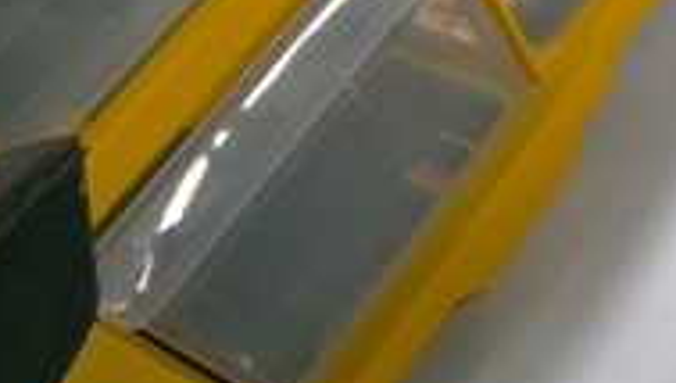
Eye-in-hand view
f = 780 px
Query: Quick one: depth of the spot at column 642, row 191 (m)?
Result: 0.22m.
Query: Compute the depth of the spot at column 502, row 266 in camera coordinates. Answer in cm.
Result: 23cm.
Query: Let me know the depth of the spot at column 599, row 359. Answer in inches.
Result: 8in.
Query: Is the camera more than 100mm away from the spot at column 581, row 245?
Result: Yep.
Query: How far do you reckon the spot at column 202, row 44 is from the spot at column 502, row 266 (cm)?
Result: 12cm.
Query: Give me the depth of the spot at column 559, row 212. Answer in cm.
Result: 23cm.
